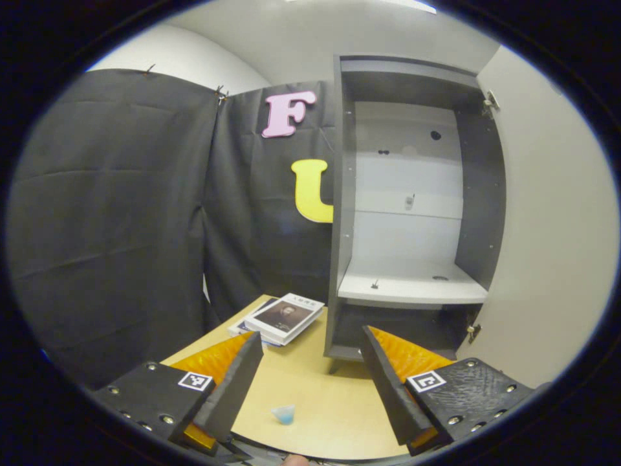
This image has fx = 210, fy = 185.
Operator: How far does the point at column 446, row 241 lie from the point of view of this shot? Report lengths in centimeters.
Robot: roughly 59.0 centimeters
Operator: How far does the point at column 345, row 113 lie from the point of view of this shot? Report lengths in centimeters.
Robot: roughly 38.0 centimeters
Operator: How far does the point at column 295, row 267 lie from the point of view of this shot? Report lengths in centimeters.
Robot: roughly 101.5 centimeters
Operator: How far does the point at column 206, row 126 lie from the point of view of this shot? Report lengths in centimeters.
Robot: roughly 103.2 centimeters
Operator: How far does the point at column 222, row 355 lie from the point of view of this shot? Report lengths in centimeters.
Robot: roughly 9.7 centimeters
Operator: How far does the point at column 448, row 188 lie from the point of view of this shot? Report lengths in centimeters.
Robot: roughly 56.5 centimeters
